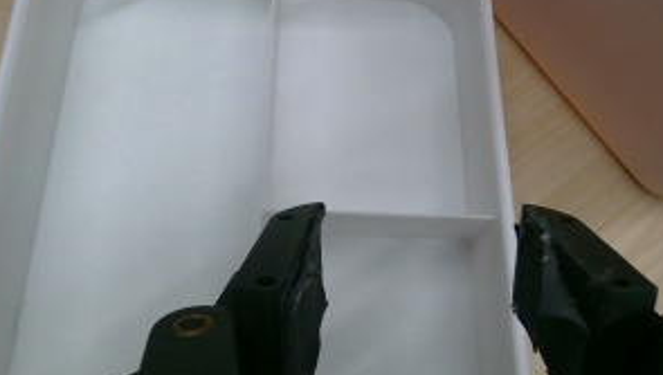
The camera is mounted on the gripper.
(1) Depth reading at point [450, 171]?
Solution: about 18.7 cm
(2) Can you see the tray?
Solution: yep
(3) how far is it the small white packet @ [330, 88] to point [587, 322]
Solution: no small white packet in view
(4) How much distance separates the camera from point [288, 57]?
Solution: about 20.0 cm
